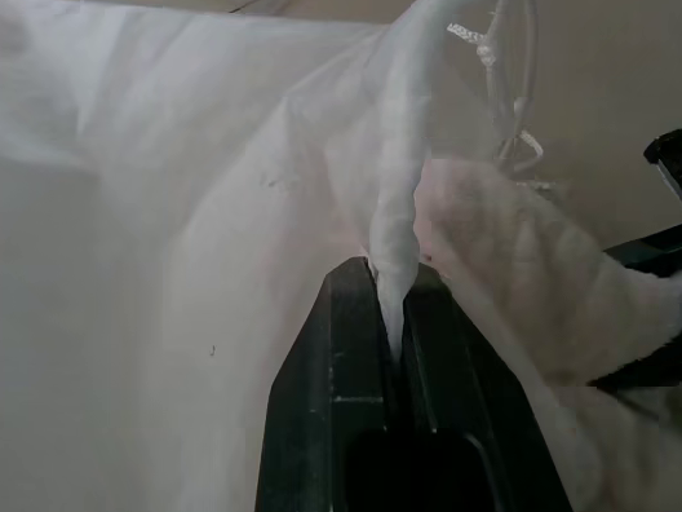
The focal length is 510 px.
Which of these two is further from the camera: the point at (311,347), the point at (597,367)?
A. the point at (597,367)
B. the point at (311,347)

A

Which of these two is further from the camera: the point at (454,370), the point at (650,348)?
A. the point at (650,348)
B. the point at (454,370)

A

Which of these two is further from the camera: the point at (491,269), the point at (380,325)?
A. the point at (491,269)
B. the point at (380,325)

A

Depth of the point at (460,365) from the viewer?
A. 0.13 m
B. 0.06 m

B

